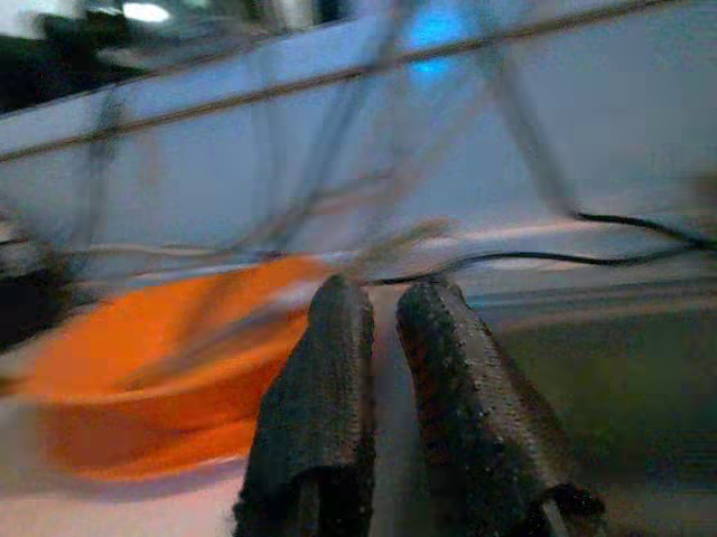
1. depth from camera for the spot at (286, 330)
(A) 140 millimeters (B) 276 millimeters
(B)
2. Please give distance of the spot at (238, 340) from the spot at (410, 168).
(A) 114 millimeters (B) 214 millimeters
(B)
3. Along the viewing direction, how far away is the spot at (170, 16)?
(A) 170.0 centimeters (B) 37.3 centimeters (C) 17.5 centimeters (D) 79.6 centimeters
(B)
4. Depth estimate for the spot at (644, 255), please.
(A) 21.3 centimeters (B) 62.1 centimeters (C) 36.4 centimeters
(C)
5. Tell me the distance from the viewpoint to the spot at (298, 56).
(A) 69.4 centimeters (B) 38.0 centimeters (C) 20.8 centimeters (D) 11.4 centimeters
(B)
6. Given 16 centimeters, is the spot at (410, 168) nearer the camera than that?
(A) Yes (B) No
(B)
